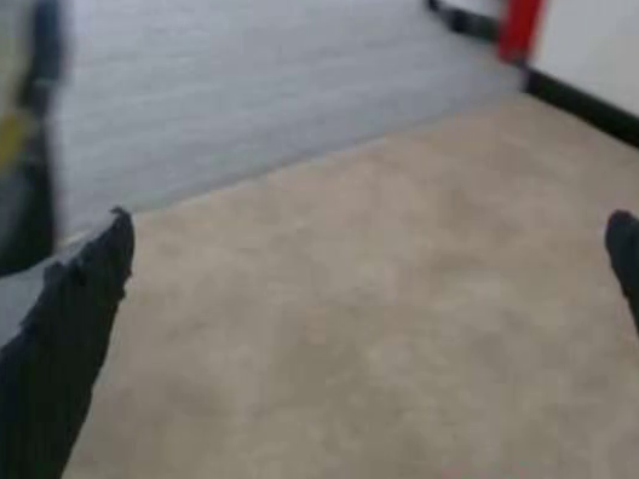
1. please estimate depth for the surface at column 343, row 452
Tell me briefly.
20.8 inches, roughly.
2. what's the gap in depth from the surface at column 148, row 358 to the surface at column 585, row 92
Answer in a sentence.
The surface at column 585, row 92 is farther by 27.1 inches.
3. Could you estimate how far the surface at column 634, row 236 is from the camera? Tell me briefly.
4.5 inches, roughly.
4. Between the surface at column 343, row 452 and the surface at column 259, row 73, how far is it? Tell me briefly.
Looks like 31.9 inches.
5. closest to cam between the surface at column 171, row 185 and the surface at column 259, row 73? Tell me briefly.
Closer: the surface at column 171, row 185
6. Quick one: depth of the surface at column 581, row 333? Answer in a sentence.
I'd estimate 28.0 inches.
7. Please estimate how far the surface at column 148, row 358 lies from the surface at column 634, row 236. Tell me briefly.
About 20.9 inches.
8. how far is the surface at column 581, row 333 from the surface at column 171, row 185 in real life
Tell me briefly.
Roughly 22.3 inches.
